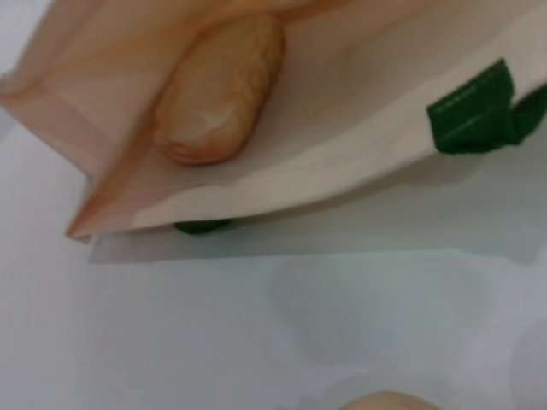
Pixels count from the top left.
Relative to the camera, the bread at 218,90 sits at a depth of 30 cm.
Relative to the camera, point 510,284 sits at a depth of 23 cm.
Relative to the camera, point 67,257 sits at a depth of 31 cm.
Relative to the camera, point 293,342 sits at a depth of 24 cm.
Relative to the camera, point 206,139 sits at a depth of 29 cm.
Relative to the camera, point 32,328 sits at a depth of 29 cm.
